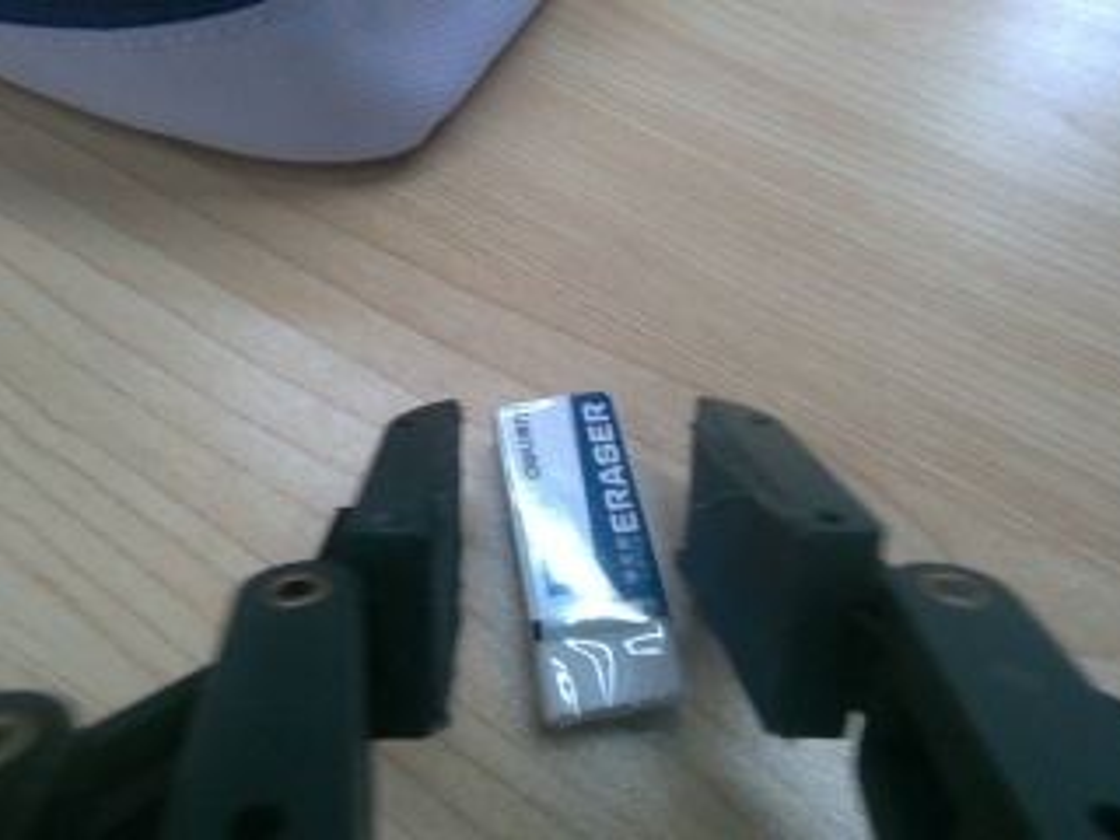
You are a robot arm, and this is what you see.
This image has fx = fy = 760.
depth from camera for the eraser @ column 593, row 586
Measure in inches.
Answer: 3.8 in
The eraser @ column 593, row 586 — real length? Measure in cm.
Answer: 4.3 cm
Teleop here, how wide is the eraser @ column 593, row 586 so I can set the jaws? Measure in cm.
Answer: 1.6 cm
